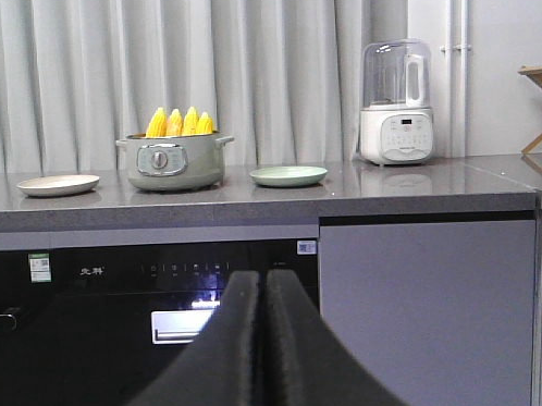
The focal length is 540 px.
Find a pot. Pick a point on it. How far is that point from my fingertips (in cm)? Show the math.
Where the fingertips would meet: pixel (264, 311), depth ≈ 12.0 cm
Pot: pixel (163, 162), depth ≈ 124.6 cm
Ahead = object depth - fingertip depth = 124.6 - 12.0 = 112.6 cm
Right of the fingertips ≈ -23.1 cm
Down from the fingertips ≈ -6.0 cm
Straight-line distance = √(ahead² + right² + down²) = √(112.6² + (-23.1)² + (-6.0)²) = 115.1 cm
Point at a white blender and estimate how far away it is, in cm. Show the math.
Location: (396, 132)
Edges: (396, 40), (396, 163)
Size in the image = 163 - 40 = 123 px
Actual size ≈ 35.5 cm
Depth = focal length · actual size / size in the image = 540 · 35.5 / 123 = 155.9 cm
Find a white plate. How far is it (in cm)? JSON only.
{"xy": [62, 184], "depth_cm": 142.4}
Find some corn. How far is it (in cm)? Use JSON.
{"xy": [157, 126], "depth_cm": 140.6}
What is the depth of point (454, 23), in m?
1.694
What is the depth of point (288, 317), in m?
0.096
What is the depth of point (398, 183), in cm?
130.8
